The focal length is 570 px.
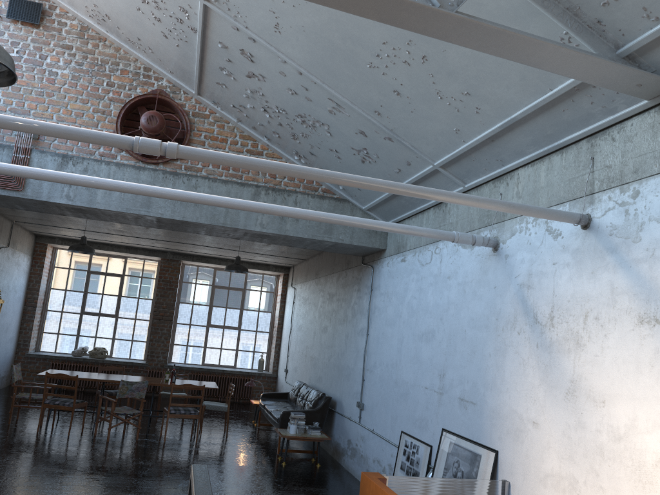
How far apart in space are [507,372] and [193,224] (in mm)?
4921

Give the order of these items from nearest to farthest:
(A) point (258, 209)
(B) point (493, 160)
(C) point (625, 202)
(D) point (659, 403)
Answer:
(D) point (659, 403) → (C) point (625, 202) → (A) point (258, 209) → (B) point (493, 160)

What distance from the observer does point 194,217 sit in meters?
7.96

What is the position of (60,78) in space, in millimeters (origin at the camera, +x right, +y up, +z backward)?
(-3690, 2320, -7838)

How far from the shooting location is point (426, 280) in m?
7.03

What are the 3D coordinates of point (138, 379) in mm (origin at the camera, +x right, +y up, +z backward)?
(-3542, -2455, -10595)

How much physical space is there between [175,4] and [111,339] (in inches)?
471

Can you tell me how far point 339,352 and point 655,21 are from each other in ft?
26.1

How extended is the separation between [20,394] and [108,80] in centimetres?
603

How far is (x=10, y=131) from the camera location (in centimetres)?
760

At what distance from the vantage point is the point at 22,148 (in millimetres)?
7487

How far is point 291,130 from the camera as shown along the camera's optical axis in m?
7.48

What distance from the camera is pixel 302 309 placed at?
14051 millimetres

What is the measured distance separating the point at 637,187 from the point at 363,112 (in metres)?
2.92

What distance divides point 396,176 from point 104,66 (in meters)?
4.42

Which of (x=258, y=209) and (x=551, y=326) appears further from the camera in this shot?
(x=258, y=209)

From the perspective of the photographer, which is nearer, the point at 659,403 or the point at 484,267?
the point at 659,403

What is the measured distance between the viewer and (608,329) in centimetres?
393

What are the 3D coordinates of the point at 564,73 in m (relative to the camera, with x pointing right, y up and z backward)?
(1.48, 1.09, -3.60)

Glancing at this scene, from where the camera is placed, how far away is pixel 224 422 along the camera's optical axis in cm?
1125

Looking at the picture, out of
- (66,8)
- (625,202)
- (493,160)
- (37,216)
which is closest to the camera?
(625,202)

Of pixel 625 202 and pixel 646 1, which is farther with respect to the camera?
pixel 625 202

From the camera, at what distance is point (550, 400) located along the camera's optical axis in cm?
443
